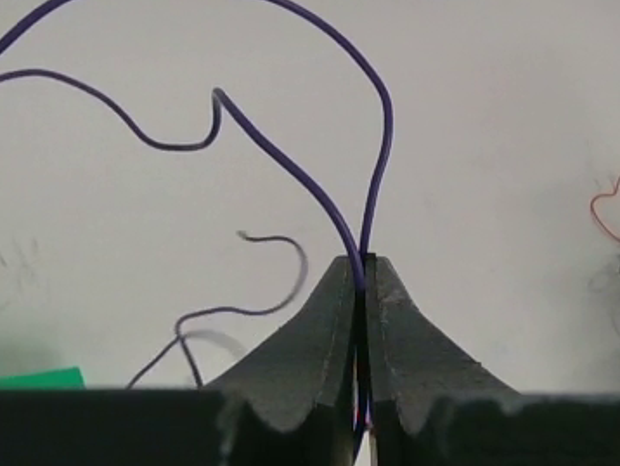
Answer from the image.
The surface at <305, 9> is at a depth of 57 centimetres.
The surface at <44, 122> lies at roughly 47 centimetres from the camera.
From the viewpoint of this photo, the surface at <490, 23> is 68 centimetres away.
Straight-line distance, the surface at <30, 187> to the surface at <490, 23>: 47 centimetres.
Between the surface at <520, 243> and the surface at <342, 293>, the one lying at greater depth is the surface at <520, 243>.
Looking through the camera, the surface at <508, 165> is about 63 centimetres away.
Measured in 3D, the distance from the surface at <44, 122> to the surface at <508, 165> is 40 centimetres.
The actual distance between the surface at <305, 9> and the surface at <520, 243> is close to 28 centimetres.
